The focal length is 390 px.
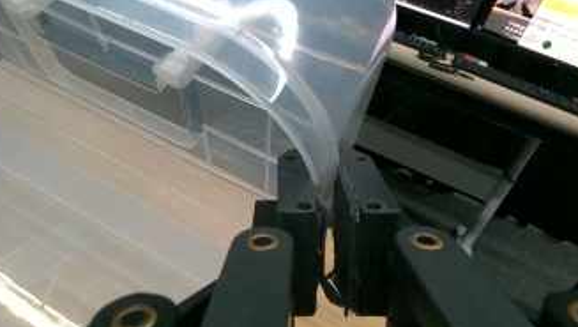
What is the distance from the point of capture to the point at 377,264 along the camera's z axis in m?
0.080

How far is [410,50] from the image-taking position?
4.095ft

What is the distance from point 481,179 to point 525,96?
49.7 cm

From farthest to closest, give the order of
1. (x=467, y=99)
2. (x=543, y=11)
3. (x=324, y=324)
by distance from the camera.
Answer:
(x=543, y=11) → (x=467, y=99) → (x=324, y=324)

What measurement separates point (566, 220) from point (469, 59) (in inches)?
45.41

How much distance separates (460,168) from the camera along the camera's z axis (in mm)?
1610

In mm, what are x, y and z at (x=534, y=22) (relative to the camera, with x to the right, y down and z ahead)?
(865, -498, 1326)

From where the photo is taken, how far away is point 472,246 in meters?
1.750

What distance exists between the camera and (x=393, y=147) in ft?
5.557

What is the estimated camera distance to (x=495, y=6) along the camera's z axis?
1.355 metres

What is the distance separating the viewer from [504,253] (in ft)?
5.830

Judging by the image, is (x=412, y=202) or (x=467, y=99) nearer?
(x=467, y=99)

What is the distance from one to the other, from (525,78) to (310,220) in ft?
5.508

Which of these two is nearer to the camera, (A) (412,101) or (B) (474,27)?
(B) (474,27)

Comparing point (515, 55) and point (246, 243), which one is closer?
point (246, 243)

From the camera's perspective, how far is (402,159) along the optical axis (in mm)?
1706

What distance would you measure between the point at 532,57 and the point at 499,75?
19.7 cm

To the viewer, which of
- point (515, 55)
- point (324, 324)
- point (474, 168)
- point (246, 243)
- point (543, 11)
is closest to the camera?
point (246, 243)

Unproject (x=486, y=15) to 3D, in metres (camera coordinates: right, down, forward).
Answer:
(0.725, -0.544, 1.381)

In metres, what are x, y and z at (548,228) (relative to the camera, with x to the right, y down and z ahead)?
(1.360, 0.342, 2.002)

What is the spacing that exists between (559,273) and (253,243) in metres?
2.169

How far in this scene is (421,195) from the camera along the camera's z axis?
6.548 feet

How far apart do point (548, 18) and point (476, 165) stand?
1.961 feet
